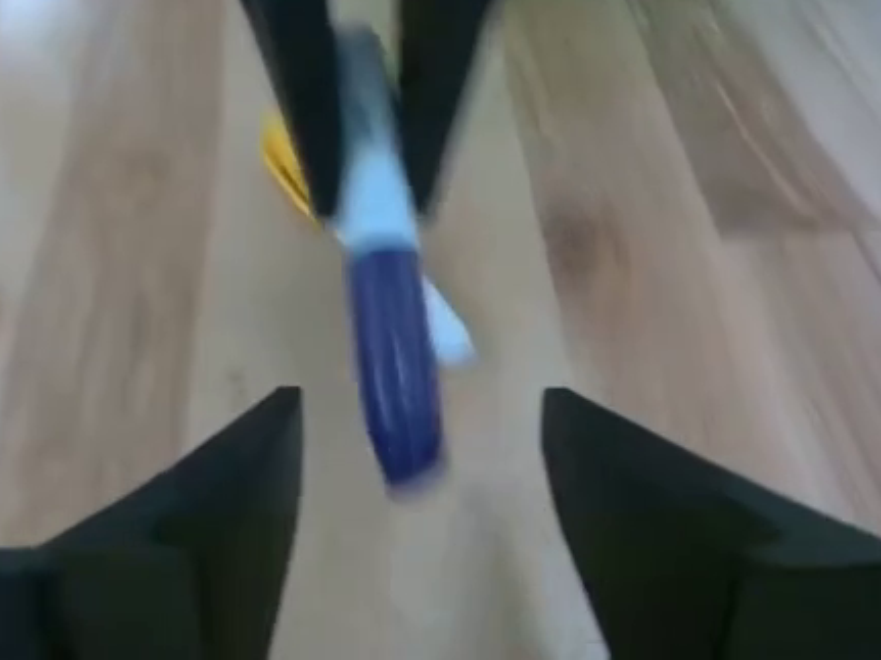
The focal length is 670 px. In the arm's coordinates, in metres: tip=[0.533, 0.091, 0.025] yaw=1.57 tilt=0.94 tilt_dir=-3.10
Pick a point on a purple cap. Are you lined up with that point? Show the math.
Purple cap: pixel (395, 364)
Where the gripper would land if lowered straight down: (423, 407)
Gap right in the image: about -0.005 m
Gap up in the image: about -0.001 m
Image right, in the arm's axes = (cos(yaw), sin(yaw)) = (cos(1.57), sin(1.57)) = (0.001, 1.000)
Image up, in the arm's axes = (-sin(yaw), cos(yaw)) = (-1.000, 0.001)
Move = gap right * image right + gap up * image up = -0.005 * (0.001, 1.000) + (-0.001) * (-1.000, 0.001) = (0.001, -0.005) m
Target = tip + move = (0.533, 0.091) + (0.001, -0.005) = (0.534, 0.086) m
Length of the move = sqrt(0.001^2 + (-0.005)^2) = 0.005 m
Lined up (within 0.02 m)? 0.005 < 0.02, so yes
